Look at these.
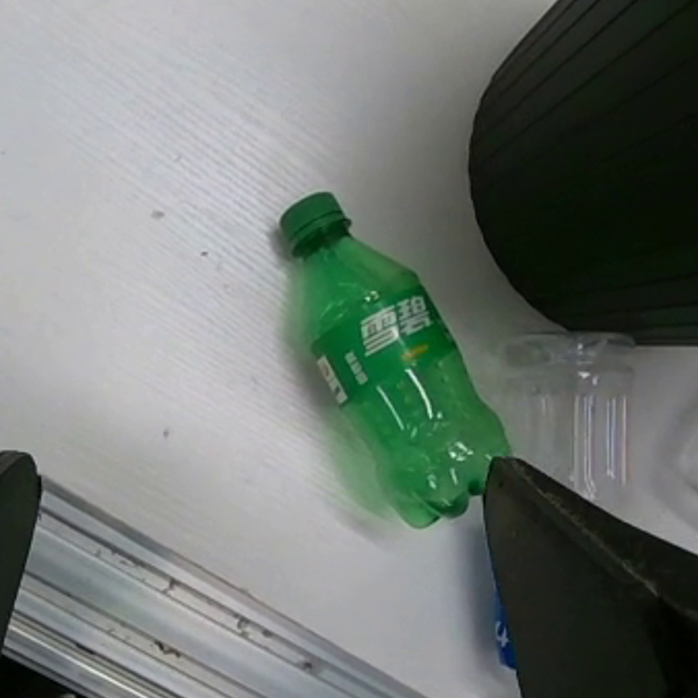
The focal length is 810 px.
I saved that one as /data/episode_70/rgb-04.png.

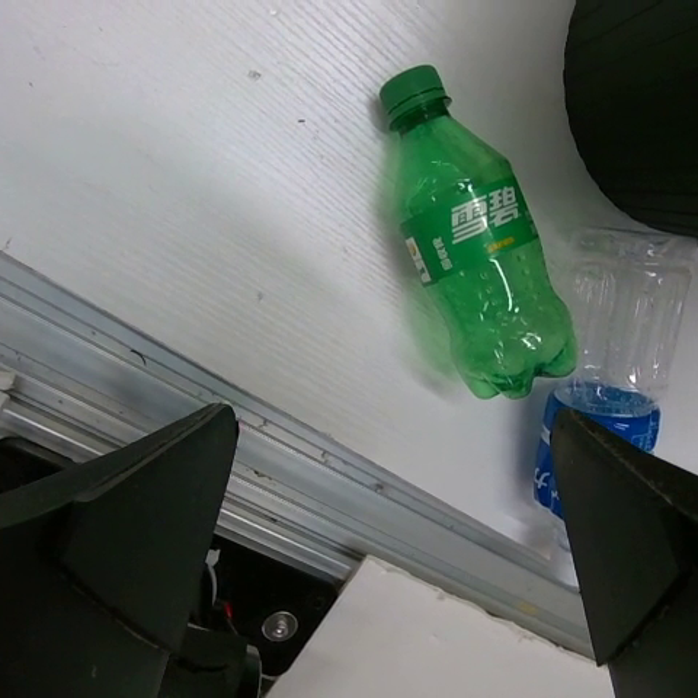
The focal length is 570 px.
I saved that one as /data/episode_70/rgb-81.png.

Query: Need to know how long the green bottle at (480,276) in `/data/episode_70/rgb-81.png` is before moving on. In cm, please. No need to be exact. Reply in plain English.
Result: Looks like 16 centimetres.
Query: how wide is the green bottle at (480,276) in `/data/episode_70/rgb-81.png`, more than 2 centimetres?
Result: Yes
